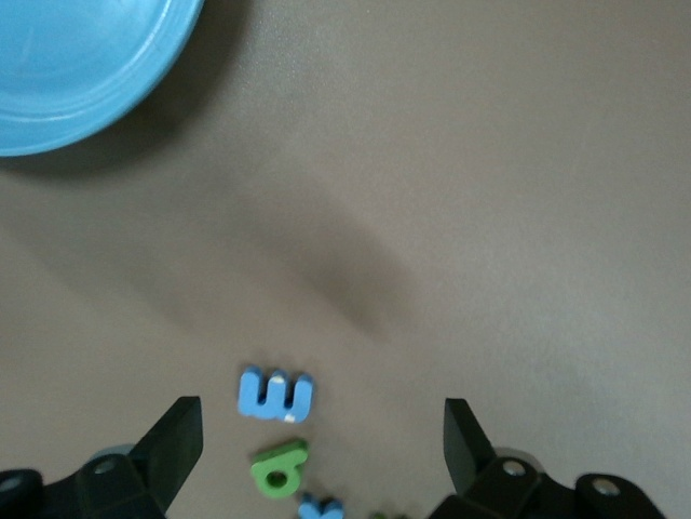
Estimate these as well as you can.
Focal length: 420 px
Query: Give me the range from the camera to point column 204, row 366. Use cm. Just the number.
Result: 21.8
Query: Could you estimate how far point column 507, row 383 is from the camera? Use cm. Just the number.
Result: 21.2
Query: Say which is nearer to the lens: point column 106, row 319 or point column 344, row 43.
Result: point column 344, row 43
